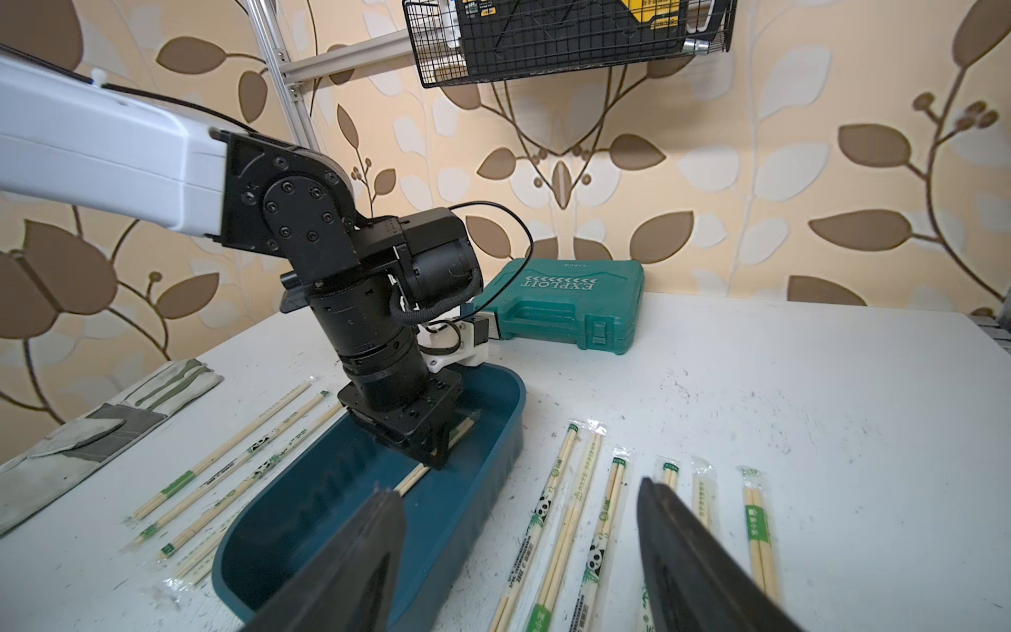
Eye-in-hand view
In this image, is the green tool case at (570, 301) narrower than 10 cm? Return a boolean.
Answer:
False
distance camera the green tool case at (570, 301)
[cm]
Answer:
Approximately 50.3 cm
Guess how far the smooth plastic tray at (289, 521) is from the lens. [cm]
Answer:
Approximately 30.4 cm
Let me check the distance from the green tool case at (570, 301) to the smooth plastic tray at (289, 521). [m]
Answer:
Approximately 0.385 m
